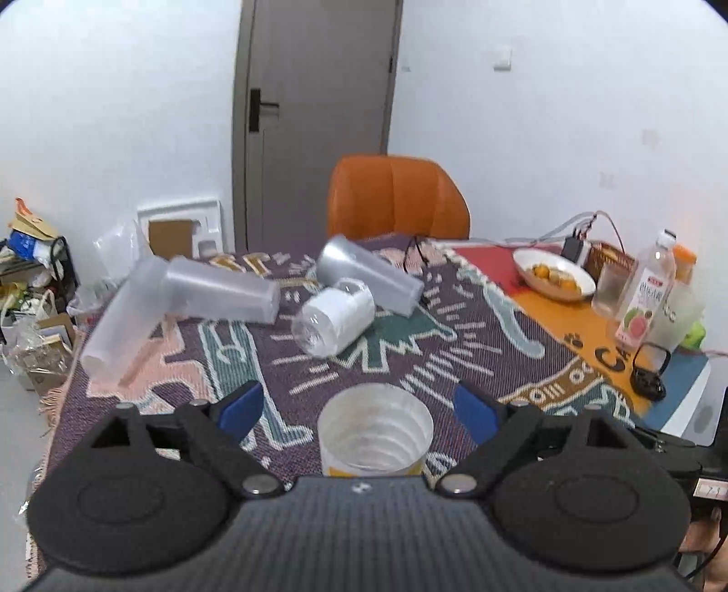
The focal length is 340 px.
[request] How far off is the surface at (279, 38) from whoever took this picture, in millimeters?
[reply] about 1216 millimeters
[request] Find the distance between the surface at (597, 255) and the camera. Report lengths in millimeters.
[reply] about 681 millimeters
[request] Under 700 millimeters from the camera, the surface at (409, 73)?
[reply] no
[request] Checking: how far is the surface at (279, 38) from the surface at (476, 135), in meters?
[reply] about 1.042 meters
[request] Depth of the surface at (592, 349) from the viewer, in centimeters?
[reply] about 45.6 centimeters
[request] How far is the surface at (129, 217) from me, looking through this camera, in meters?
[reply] about 1.367 meters
